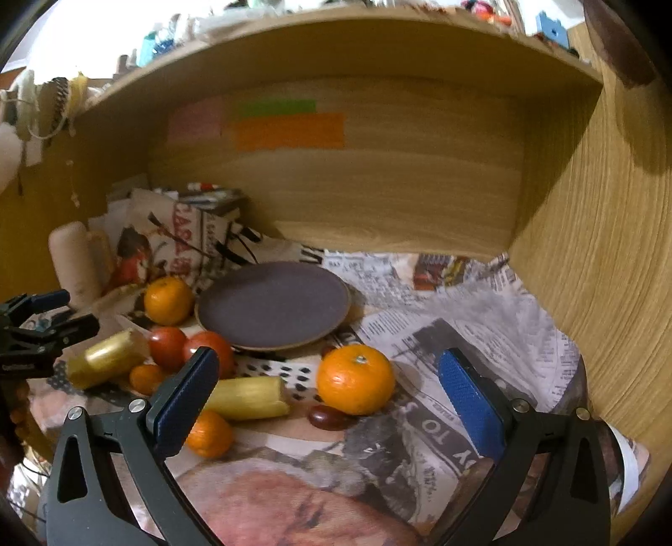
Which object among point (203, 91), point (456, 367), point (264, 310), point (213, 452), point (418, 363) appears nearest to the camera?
point (456, 367)

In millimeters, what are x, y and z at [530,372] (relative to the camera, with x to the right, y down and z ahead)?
(235, 111, 220)

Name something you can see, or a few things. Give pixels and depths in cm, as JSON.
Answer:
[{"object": "small orange", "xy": [210, 433], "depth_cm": 13.8}, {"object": "larger orange", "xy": [168, 300], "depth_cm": 26.8}, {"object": "small dark red fruit", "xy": [328, 418], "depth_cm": 17.5}, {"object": "dark plate", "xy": [273, 305], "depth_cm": 32.9}]

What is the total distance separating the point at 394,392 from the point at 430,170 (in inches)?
13.46

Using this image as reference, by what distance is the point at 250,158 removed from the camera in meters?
0.428

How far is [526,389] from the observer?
19.6 centimetres

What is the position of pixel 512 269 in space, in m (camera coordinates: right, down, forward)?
(0.316, -0.014, 0.367)

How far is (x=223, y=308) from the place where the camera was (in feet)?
1.031

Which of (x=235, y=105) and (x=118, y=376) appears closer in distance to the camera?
(x=118, y=376)

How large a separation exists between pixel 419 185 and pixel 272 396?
37.9 centimetres

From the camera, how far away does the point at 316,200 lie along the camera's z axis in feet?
1.454

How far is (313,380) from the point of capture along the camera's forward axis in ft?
0.744

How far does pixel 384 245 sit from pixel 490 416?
16.04 inches

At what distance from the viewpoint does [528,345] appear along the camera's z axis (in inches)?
10.44

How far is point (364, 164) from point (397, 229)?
12.6 centimetres

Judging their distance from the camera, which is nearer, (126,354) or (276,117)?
(126,354)

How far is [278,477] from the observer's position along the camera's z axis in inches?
5.37

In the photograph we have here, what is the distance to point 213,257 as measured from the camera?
397 millimetres
